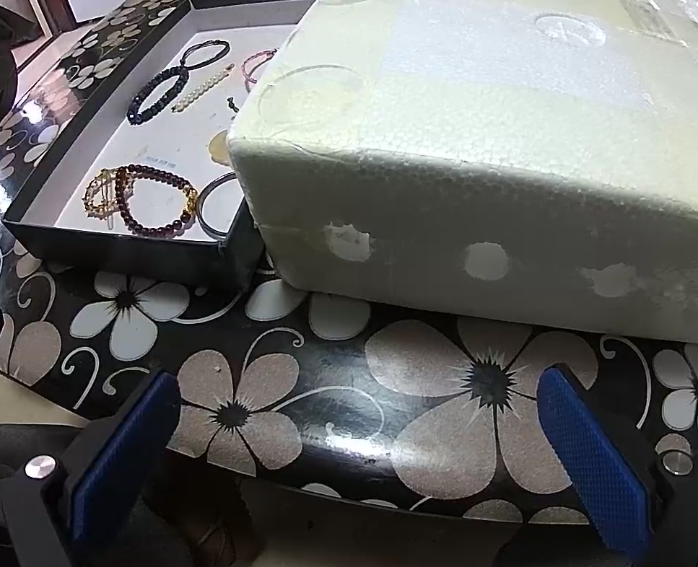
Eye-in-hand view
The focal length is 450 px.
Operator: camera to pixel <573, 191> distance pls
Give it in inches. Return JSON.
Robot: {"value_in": 4.6}
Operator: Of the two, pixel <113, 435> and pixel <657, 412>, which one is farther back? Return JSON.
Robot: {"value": "pixel <657, 412>"}
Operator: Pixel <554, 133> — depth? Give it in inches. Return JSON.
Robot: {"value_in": 4.9}
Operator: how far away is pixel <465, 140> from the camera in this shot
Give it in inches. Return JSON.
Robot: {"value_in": 5.0}
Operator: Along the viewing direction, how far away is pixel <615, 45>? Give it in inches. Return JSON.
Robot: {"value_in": 6.0}
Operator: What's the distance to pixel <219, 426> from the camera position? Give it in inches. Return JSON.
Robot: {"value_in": 7.2}
